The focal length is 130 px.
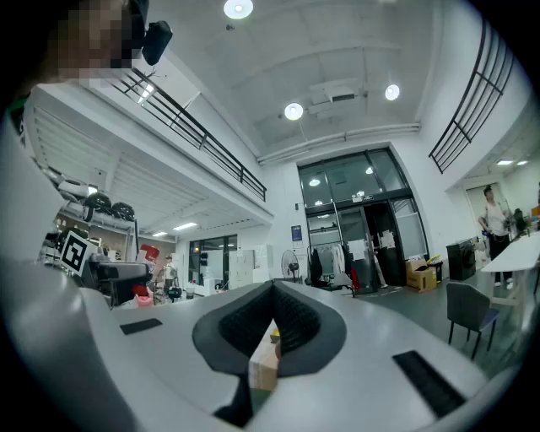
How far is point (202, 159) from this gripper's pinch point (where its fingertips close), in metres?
2.111

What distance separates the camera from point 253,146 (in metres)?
3.726

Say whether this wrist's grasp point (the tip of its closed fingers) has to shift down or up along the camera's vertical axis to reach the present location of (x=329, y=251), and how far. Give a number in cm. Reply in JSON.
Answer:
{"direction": "down", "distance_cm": 84.9}

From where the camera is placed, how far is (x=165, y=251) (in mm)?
4539

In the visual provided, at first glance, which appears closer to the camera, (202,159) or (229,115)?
(202,159)

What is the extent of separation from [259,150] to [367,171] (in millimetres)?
3693

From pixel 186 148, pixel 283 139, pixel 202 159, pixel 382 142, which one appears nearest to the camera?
pixel 186 148

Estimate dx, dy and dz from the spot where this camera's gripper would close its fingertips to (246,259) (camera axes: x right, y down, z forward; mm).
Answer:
(-739, 1096, 3189)

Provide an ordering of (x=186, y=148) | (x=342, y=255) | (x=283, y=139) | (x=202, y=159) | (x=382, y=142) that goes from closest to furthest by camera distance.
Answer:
(x=186, y=148) → (x=202, y=159) → (x=342, y=255) → (x=382, y=142) → (x=283, y=139)

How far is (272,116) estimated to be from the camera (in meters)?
3.452

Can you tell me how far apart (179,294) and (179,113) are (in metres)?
3.040

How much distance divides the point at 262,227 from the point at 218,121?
314.6 cm

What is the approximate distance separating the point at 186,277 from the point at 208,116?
20.197 ft

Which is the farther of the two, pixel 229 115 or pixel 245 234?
pixel 245 234

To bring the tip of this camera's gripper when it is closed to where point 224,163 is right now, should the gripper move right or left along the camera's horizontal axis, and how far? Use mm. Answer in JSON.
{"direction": "left", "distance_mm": 1039}

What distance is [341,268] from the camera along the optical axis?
2.510 m

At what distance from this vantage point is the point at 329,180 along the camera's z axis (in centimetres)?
377.4

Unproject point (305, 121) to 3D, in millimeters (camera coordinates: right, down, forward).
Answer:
(1019, -3169, 3585)

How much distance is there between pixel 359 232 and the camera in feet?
9.967

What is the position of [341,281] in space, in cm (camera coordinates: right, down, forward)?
(140.7, 135.6, 232.5)

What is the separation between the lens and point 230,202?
90.81 inches

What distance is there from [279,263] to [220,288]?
100.40 inches

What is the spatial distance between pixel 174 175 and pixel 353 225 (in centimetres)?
402.9

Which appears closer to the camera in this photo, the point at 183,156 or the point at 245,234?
the point at 183,156

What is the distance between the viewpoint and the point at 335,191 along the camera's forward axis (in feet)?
11.865

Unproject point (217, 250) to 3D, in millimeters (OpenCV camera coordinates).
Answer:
(-2196, 1277, 4559)

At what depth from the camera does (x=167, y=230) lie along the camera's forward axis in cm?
348.2
